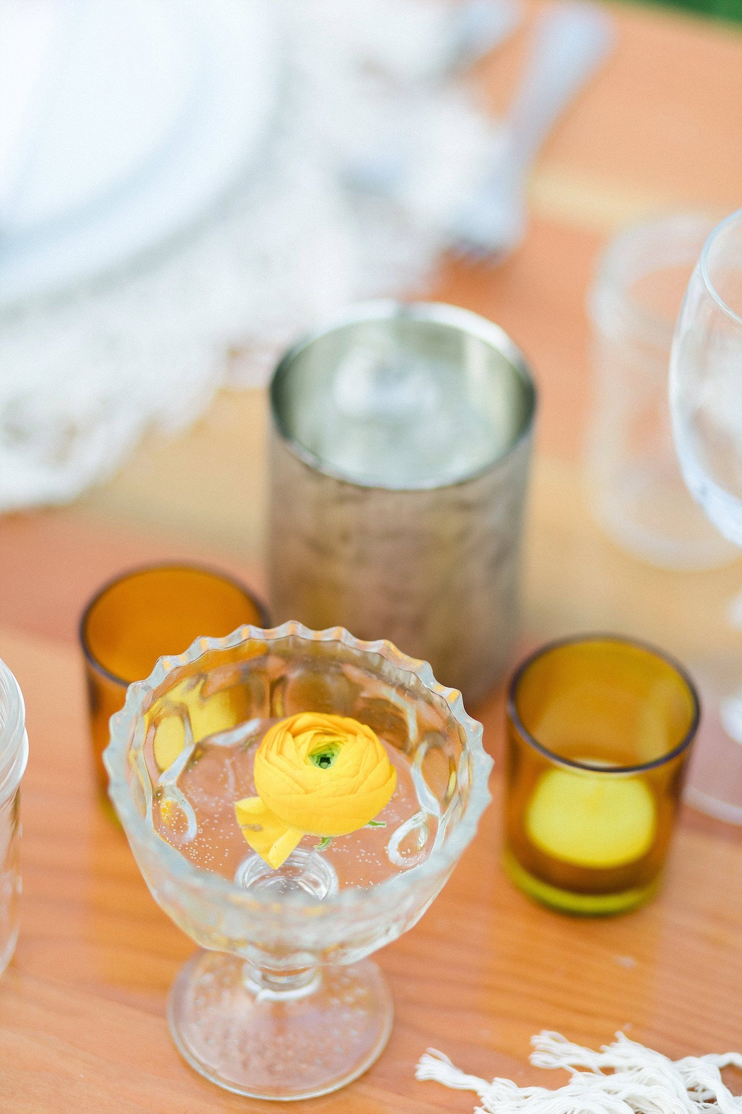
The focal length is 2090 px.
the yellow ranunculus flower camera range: 54.2 centimeters.
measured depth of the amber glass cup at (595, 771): 58.8 centimeters.
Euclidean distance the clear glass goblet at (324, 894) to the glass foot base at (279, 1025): 4.4 centimeters.
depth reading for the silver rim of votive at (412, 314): 70.1 centimeters.
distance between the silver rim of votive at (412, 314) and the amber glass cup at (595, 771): 18.8 centimeters.
